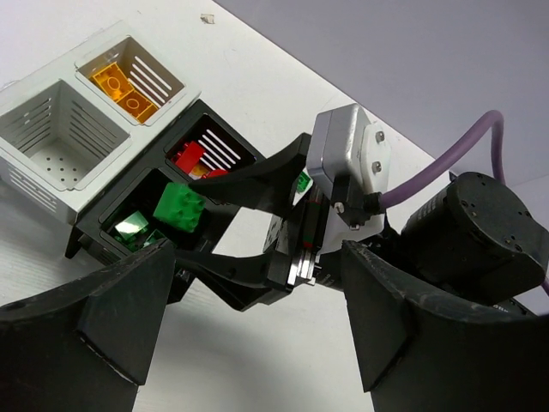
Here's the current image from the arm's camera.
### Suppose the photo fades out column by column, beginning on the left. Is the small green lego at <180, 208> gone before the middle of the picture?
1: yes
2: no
1

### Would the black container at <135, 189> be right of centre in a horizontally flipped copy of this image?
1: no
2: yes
2

